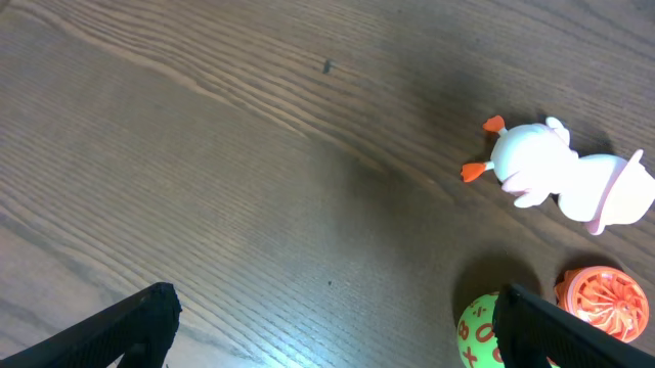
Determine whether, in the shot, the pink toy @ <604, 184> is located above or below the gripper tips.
Above
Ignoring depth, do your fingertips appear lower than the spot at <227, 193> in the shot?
Yes
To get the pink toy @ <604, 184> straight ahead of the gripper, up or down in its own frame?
Down
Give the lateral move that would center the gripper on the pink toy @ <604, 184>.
Right 19.0cm
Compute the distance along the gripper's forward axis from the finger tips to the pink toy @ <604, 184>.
Around 13.4cm
